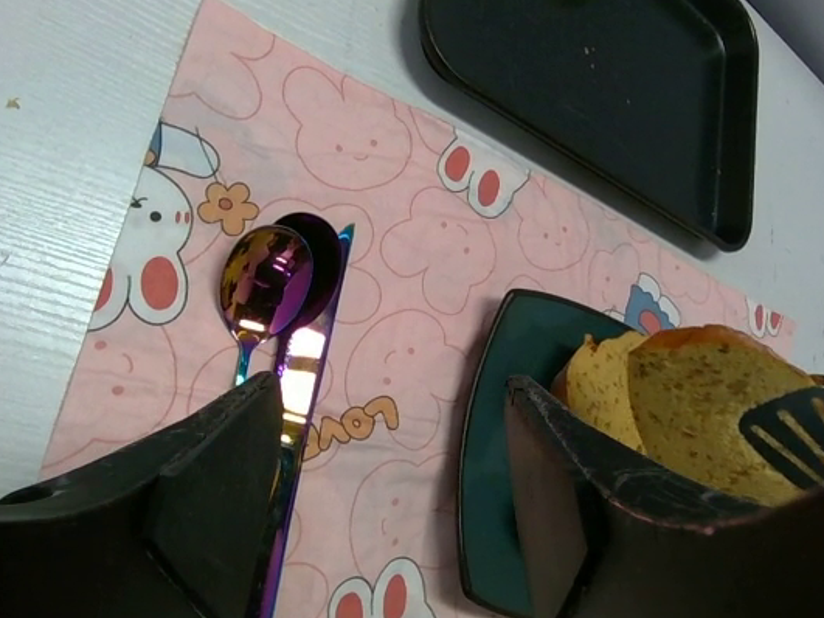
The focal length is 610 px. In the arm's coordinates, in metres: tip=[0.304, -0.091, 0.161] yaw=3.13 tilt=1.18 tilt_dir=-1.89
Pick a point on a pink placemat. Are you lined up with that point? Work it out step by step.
Pink placemat: pixel (267, 134)
Spot straight below the gripper: (207, 410)
Gap right in the image ≈ 0.018 m
Gap up in the image ≈ 0.133 m
Image right, in the arm's axes = (cos(yaw), sin(yaw)) = (cos(3.13), sin(3.13)) = (-1.000, 0.012)
Image up, in the arm's axes = (-sin(yaw), cos(yaw)) = (-0.012, -1.000)
Move = gap right × image right + gap up × image up = 0.018 × (-1.000, 0.012) + 0.133 × (-0.012, -1.000) = (-0.020, -0.133) m
Target = tip + move = (0.304, -0.091) + (-0.020, -0.133) = (0.284, -0.224) m
Distance to move = √((-0.020)² + (-0.133)²) = 0.134 m
Lined up (within 0.02 m)? 0.134 ≥ 0.02, so no
